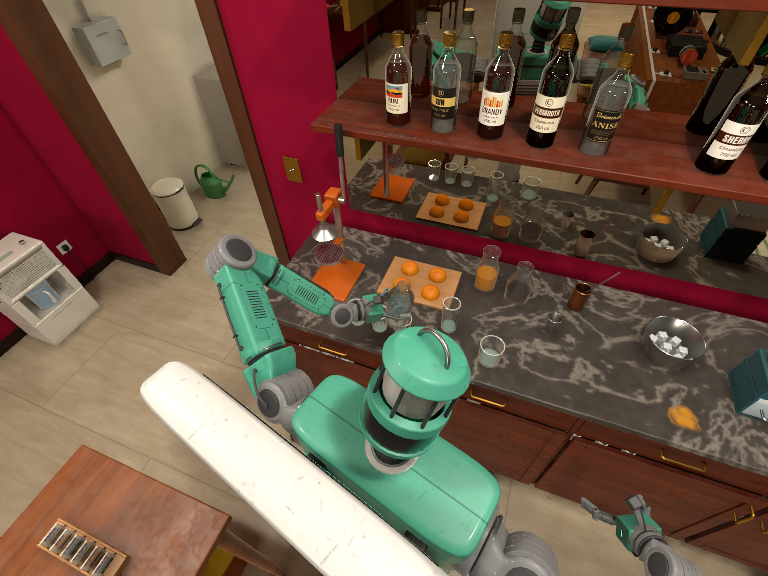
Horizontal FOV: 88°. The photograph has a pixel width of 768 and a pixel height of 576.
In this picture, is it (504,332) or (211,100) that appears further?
(211,100)

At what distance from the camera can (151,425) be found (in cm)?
221.5

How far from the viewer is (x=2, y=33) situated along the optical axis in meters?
1.86

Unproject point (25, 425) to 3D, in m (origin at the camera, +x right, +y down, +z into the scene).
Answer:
(-2.018, 0.774, 2.239)

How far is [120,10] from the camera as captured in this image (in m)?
2.72

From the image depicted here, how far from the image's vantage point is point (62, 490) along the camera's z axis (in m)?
1.13

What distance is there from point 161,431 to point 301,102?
1.88 m

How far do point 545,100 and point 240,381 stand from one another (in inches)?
83.69

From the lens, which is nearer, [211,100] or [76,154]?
[76,154]

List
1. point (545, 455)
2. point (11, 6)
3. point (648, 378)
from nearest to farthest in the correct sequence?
point (648, 378), point (545, 455), point (11, 6)

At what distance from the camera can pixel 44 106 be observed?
6.981ft

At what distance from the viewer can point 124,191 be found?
8.111ft

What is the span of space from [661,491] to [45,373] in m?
3.28

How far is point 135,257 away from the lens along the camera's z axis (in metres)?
3.02

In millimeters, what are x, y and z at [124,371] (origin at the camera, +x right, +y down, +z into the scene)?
(-1601, 515, 2453)

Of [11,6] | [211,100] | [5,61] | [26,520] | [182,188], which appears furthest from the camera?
[211,100]

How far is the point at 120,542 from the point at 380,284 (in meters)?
1.12

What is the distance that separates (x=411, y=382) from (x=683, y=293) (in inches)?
58.93

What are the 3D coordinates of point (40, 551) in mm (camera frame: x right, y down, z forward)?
(-893, 685, 1034)

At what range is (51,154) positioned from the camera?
243.2 centimetres

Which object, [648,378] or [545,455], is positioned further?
[545,455]

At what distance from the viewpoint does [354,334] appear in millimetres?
1485

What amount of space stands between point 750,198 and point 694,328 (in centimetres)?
51.6
